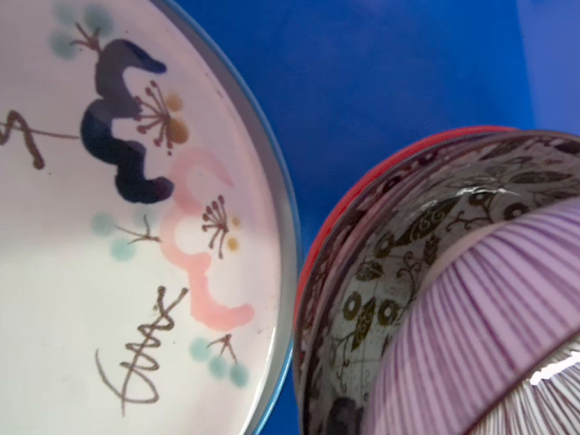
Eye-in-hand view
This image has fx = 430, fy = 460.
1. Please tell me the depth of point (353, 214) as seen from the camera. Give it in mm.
120 millimeters.
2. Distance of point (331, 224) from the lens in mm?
125 millimeters.
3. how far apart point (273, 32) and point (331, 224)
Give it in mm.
88 millimeters.
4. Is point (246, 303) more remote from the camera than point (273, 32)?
No.
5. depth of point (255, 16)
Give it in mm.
171 millimeters.
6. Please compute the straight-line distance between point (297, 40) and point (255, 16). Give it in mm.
18 millimeters.
